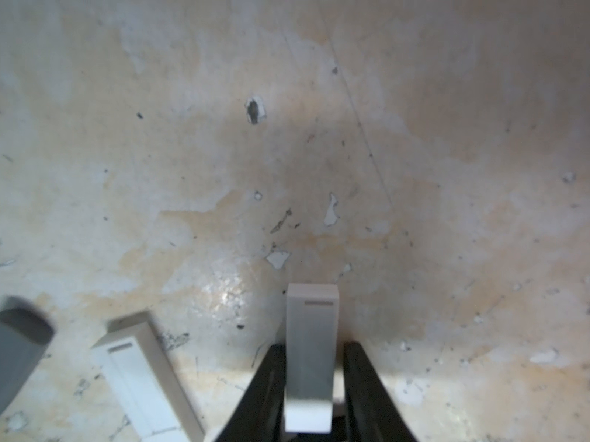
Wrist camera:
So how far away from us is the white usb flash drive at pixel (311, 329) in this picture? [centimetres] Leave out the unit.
8.2

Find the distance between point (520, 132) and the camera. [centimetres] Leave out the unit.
7.3

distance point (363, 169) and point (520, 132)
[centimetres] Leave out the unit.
4.9

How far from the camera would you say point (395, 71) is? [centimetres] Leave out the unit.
7.0

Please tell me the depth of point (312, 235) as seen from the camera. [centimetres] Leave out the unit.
8.3

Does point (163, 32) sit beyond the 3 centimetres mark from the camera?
Yes

